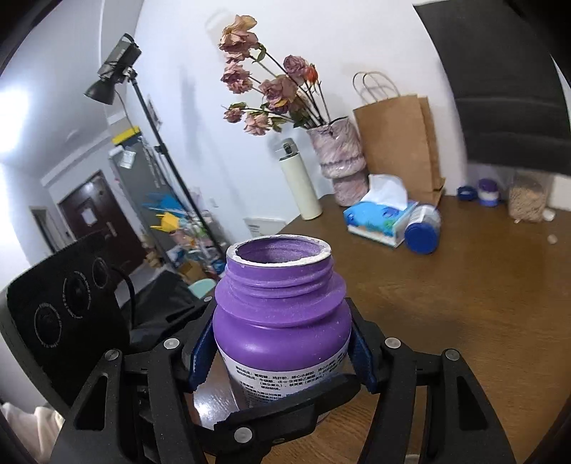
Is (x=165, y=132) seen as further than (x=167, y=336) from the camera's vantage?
Yes

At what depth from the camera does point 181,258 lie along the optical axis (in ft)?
7.399

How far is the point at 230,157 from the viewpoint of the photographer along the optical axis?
3.550ft

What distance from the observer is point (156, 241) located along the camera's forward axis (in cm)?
237.2

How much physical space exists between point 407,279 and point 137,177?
2.765 meters

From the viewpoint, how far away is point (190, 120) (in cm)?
112.7

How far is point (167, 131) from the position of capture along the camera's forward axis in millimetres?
1463

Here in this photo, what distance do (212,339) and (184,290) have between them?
109.6cm

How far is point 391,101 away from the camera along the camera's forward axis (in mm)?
363

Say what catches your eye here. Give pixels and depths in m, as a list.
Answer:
- purple bottle (282, 321): 0.071 m

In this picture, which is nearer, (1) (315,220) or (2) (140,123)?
(1) (315,220)

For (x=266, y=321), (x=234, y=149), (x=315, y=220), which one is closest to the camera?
(x=266, y=321)

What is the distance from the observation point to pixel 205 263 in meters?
1.885

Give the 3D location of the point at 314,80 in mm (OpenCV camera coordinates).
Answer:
(59, -296, 319)

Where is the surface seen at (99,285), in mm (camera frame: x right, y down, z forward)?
(-100, 24, 88)

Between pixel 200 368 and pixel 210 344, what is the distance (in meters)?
0.015

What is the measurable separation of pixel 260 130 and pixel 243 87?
0.152 metres

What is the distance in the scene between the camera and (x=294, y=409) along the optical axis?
0.064m
